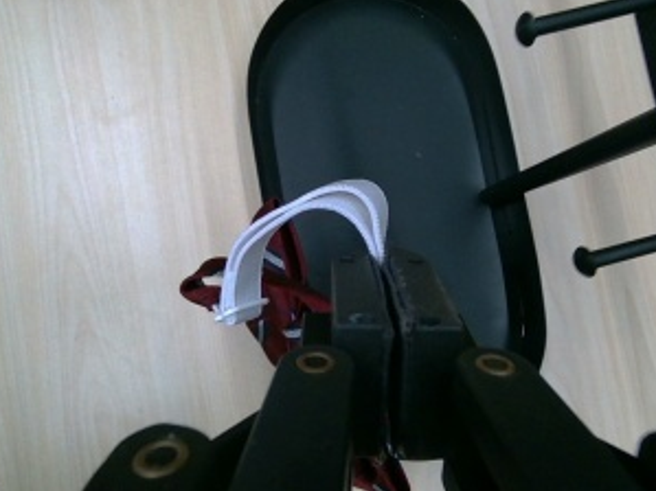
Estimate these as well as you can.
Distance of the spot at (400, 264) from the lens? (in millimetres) 101 millimetres from the camera.
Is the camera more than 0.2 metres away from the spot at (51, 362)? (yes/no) Yes
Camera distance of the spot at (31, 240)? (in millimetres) Its depth is about 299 millimetres.
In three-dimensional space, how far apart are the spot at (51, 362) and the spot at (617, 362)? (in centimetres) My estimate is 36.7 centimetres.
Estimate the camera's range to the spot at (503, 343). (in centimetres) The depth is 31.0 centimetres.
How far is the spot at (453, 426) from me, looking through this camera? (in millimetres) Depth: 76 millimetres.
